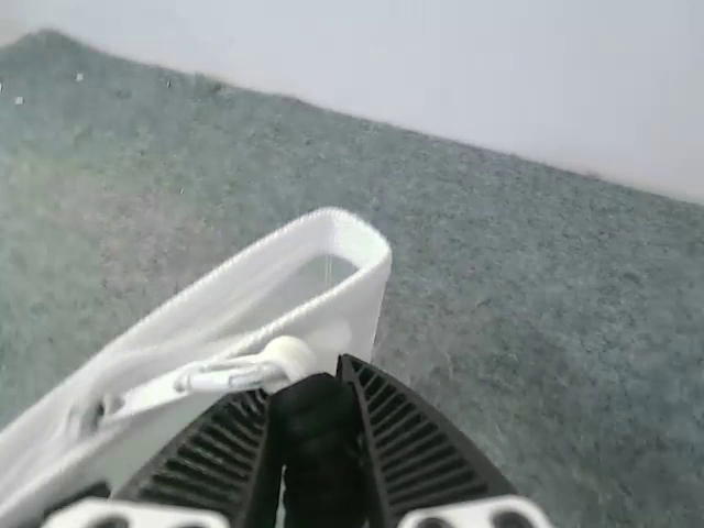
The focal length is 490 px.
Question: What's the depth to the spot at (35, 345) in centimetres? Return JSON.
Answer: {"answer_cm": 40.4}

Question: What's the depth to the spot at (251, 402) in centimetres? Return JSON.
Answer: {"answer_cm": 11.0}

Question: What's the depth to the spot at (651, 42) in centimetres? Return JSON.
Answer: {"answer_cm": 40.4}

Question: What's the depth to the spot at (198, 101) in centimetres? Return JSON.
Answer: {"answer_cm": 62.8}

Question: What's the depth to the spot at (367, 378) in centimetres? Return JSON.
Answer: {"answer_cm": 12.4}

Question: What's the depth to the spot at (642, 18) in centimetres? Return JSON.
Answer: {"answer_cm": 39.2}

Question: How far does the camera sit from the spot at (312, 496) in centimetres? Return JSON.
Answer: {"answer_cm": 10.8}

